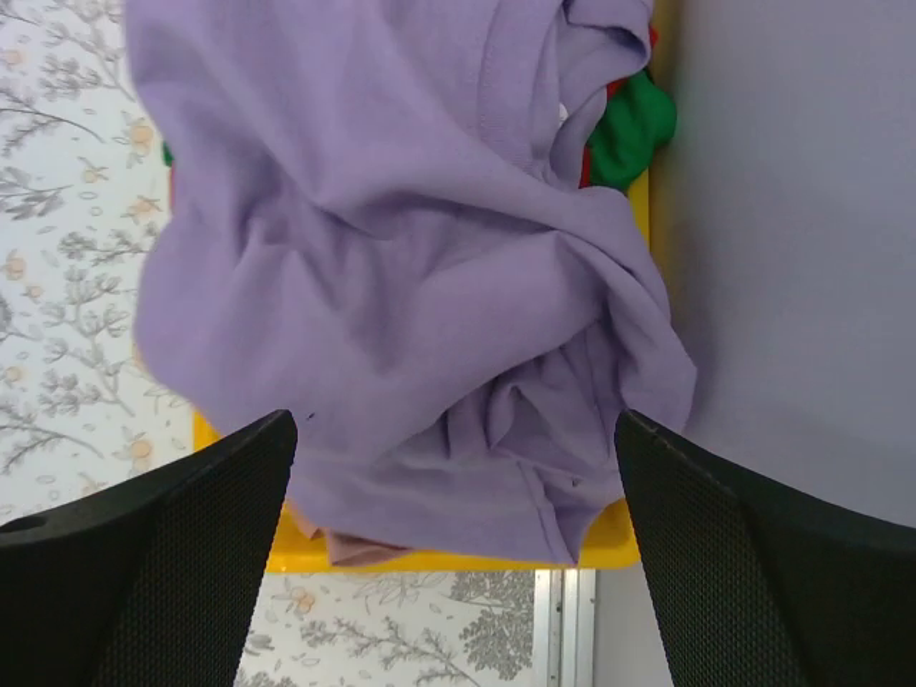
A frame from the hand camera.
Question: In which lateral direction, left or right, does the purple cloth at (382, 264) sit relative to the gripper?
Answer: Left

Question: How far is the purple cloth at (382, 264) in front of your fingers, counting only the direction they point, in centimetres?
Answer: About 8 centimetres

